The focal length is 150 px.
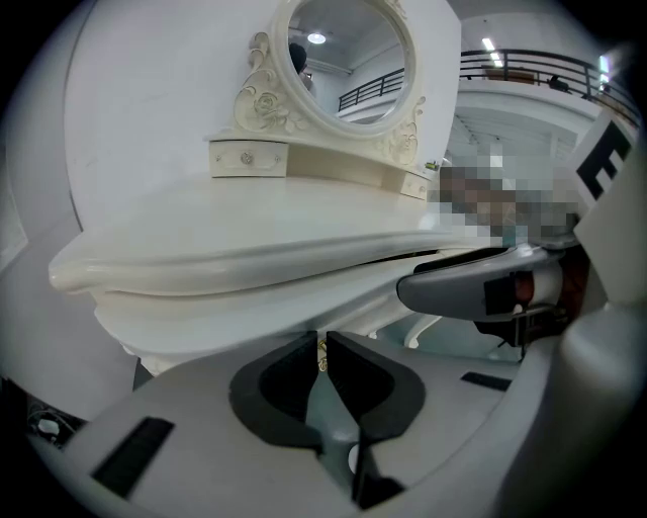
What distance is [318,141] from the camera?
38.4 centimetres

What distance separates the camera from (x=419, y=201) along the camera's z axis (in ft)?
1.529

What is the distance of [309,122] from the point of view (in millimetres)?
344

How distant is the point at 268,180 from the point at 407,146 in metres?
0.558

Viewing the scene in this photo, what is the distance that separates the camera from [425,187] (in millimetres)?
474

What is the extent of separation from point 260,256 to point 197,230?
0.193 feet

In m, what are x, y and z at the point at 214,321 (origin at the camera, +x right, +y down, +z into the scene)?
(-0.078, 0.044, 0.089)

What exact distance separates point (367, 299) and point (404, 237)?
0.078 m

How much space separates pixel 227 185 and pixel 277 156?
137mm

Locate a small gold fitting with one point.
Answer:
(320,354)

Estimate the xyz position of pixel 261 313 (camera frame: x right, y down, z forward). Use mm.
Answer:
(-46, 39, 101)

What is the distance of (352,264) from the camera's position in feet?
0.427

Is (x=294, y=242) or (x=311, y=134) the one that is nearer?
(x=294, y=242)

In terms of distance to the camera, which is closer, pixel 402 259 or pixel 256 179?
pixel 402 259

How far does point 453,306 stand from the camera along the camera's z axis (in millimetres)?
75

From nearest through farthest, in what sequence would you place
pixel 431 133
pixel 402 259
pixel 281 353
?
pixel 281 353 < pixel 402 259 < pixel 431 133

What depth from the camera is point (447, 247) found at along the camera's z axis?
0.677 feet

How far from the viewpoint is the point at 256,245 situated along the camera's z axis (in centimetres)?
8.6
